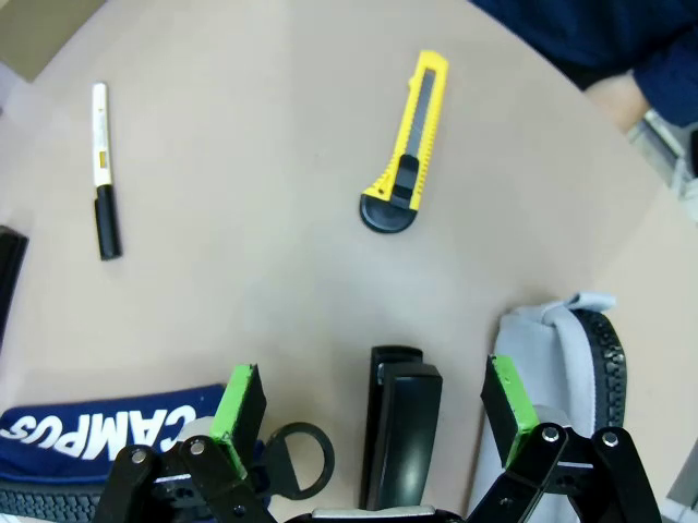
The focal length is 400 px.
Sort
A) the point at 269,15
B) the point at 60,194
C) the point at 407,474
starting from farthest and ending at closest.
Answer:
the point at 269,15
the point at 60,194
the point at 407,474

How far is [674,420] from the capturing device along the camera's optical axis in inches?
10.50

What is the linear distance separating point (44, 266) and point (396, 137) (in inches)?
10.42

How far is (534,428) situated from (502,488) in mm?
26

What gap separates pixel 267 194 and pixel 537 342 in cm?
18.5

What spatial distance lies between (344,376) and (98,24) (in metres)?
0.346

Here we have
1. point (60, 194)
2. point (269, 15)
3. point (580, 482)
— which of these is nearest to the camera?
point (580, 482)

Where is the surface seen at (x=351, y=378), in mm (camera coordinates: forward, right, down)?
(239, 1, 68)

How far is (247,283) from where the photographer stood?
0.238 meters

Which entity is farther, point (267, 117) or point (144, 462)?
point (267, 117)

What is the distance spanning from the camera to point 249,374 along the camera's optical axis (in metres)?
0.128

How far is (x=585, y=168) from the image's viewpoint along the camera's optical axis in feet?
0.910

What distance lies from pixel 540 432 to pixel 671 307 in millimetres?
309

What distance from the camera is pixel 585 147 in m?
0.280

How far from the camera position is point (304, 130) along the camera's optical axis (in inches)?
9.94

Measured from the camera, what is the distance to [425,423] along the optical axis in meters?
0.197

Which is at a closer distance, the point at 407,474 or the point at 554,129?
the point at 407,474

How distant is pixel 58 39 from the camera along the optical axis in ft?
0.745

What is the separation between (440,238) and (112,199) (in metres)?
0.219

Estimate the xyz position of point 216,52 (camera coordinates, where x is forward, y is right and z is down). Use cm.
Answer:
(25.1, -9.8, -15.9)

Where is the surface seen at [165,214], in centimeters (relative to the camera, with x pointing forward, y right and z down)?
(23.6, -11.9, -3.5)

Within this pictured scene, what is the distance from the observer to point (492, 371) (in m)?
0.126
